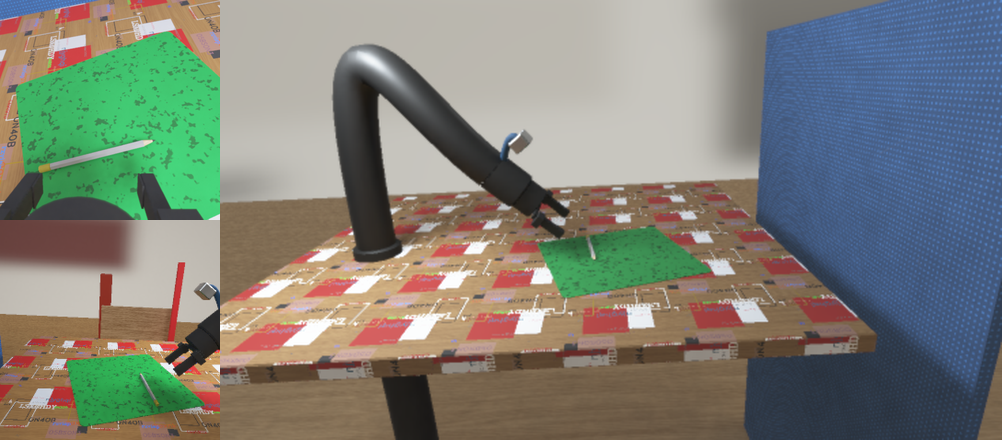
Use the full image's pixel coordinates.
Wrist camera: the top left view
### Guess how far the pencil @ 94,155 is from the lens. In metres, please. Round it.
approximately 0.23 metres

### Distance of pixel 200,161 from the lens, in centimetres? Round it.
approximately 21 centimetres

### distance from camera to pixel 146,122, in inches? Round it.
approximately 10 inches

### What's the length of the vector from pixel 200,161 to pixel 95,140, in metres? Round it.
approximately 0.11 metres

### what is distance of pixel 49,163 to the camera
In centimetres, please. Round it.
approximately 23 centimetres

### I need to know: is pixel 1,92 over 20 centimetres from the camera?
yes

